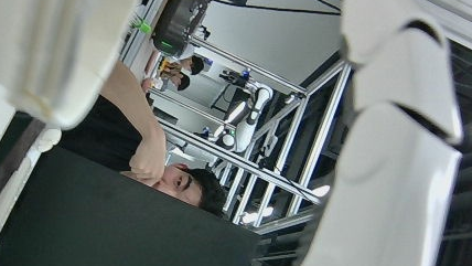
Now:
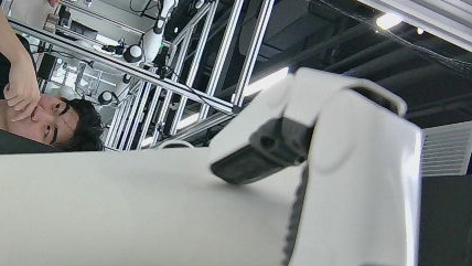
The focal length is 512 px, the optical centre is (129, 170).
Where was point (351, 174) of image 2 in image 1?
moved
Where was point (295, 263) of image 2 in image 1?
on the gripper
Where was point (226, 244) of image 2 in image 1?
out of view
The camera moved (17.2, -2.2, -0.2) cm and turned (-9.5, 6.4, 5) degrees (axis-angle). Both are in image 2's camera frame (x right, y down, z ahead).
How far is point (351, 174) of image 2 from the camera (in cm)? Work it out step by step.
Same point in image 1: it moved, so can't triangulate
Depth ≈ 8.6 cm
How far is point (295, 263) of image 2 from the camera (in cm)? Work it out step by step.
Same point in image 1: it moves with the camera, so can't triangulate
Depth ≈ 8.9 cm
